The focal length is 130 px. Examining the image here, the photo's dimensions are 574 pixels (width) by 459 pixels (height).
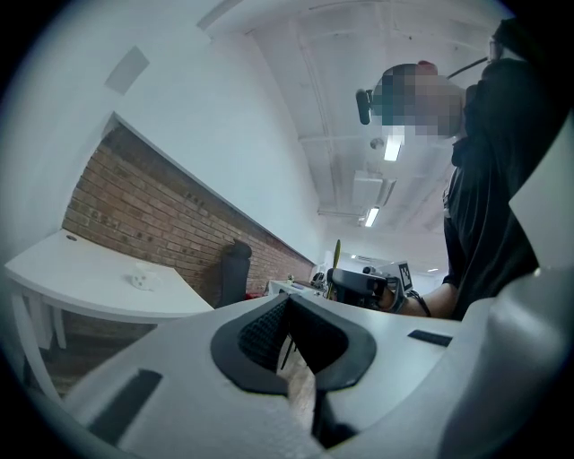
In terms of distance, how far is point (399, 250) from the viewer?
148.06 inches

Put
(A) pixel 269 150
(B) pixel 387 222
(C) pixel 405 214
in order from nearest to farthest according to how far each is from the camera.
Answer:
1. (A) pixel 269 150
2. (C) pixel 405 214
3. (B) pixel 387 222

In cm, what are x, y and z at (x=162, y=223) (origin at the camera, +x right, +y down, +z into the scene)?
(-85.0, -3.1, 74.4)

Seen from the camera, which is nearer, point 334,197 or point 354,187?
point 354,187

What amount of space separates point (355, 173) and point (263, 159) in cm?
181.6

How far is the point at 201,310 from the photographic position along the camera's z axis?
46.1cm

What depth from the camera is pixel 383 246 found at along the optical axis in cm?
403.1

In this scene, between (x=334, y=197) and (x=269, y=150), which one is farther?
(x=334, y=197)

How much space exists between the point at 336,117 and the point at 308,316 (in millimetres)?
2463

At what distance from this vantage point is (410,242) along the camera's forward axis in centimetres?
361.9

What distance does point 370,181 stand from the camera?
215.1 cm

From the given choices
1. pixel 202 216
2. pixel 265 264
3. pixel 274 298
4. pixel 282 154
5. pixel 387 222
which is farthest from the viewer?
pixel 387 222

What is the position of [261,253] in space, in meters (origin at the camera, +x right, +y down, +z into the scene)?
(-0.349, 0.352, 1.859)

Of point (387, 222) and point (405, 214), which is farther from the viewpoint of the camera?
point (387, 222)

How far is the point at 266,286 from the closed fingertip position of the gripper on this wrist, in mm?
2199

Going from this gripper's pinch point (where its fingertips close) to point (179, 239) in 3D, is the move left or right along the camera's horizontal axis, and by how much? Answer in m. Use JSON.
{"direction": "left", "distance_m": 0.812}

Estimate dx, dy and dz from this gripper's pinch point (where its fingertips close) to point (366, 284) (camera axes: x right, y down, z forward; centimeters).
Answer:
(12.2, 3.9, 8.3)

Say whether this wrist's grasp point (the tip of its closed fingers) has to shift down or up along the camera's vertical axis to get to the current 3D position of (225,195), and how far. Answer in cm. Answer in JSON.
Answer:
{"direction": "up", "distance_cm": 32.2}

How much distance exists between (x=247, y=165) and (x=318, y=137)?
1577 mm

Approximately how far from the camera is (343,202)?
11.826 feet

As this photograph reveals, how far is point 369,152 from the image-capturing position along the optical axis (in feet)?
6.672

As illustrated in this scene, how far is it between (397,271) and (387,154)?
2.278 m

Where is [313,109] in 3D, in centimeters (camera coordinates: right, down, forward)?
(40.5, -178.2, 164.0)

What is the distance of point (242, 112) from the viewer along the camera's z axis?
101.0 cm

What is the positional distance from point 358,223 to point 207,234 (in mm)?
4212

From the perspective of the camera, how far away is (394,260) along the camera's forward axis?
3.788 m

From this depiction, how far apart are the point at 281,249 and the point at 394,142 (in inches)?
96.01
